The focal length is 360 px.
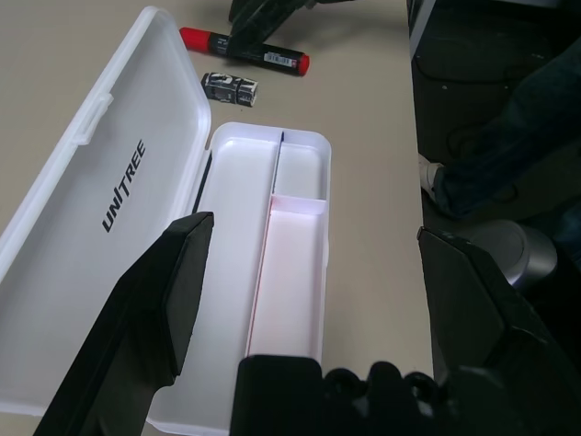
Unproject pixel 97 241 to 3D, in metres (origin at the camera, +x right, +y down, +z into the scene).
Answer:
(-0.086, 0.011, 0.162)

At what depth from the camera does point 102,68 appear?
316 millimetres

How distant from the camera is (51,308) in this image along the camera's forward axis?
0.134 meters

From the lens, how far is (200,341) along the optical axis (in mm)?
195

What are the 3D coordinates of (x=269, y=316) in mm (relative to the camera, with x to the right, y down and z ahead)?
(-12, 56, 204)

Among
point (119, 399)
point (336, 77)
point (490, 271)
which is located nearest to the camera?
point (119, 399)

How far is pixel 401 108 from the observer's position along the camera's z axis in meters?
0.313

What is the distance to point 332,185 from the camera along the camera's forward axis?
0.862 feet

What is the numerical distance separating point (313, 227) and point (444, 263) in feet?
0.457

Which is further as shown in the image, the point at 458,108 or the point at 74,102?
the point at 458,108

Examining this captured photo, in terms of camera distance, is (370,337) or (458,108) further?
(458,108)

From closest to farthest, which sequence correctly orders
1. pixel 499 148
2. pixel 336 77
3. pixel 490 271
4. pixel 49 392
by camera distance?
1. pixel 490 271
2. pixel 49 392
3. pixel 336 77
4. pixel 499 148

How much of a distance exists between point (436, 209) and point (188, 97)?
1.091 m

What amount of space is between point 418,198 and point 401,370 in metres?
0.121

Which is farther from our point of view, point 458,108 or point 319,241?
point 458,108

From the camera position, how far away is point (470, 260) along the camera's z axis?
92 millimetres

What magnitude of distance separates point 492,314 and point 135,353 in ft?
0.252

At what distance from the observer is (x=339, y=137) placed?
29.1 centimetres

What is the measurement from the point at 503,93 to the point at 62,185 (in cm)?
168.4

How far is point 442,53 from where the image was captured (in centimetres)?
157.6

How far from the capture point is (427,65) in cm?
152.1

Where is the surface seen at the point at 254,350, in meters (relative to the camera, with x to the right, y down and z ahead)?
(-0.020, 0.071, 0.194)

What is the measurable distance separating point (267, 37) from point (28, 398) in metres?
0.289
